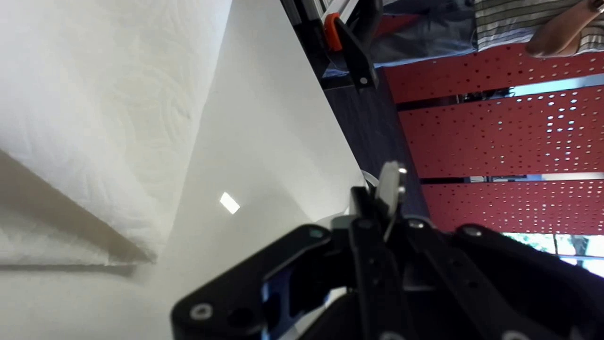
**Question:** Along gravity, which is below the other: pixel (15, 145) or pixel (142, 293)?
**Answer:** pixel (142, 293)

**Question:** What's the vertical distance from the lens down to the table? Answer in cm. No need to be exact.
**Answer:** 16

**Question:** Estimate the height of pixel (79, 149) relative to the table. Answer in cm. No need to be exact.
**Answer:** 3

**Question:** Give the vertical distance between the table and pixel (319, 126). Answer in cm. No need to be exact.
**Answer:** 0

